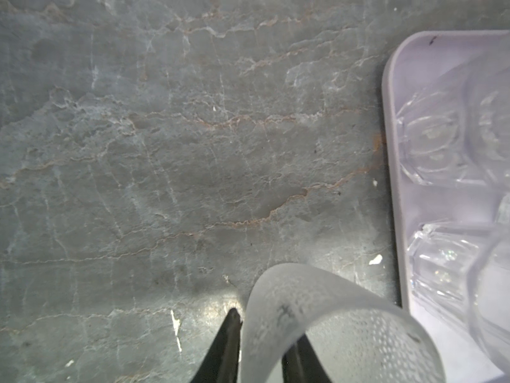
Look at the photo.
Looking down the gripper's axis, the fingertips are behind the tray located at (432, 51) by 13.0 cm.
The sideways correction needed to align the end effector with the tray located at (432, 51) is 13.3 cm right.
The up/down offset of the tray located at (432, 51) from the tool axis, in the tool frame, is 10.6 cm up.
